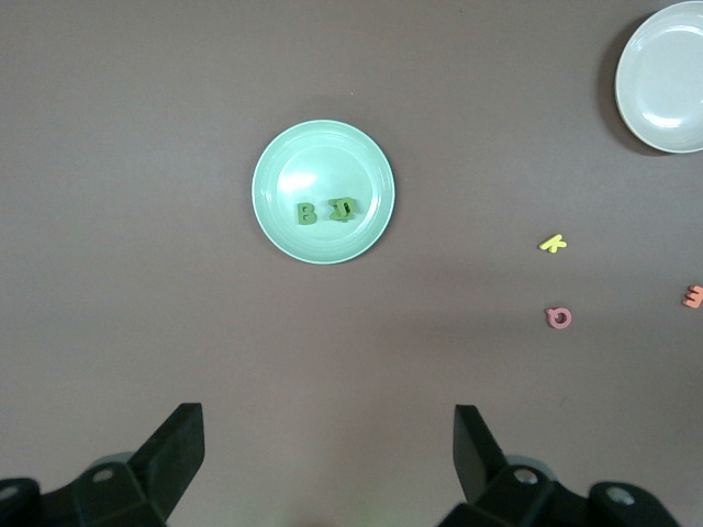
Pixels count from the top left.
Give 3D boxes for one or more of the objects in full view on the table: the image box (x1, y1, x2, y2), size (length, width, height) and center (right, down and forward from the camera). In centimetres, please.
- mint green plate: [252, 121, 394, 265], [19.6, 19.5, 2.2], [-3.9, -10.0, 61.2] cm

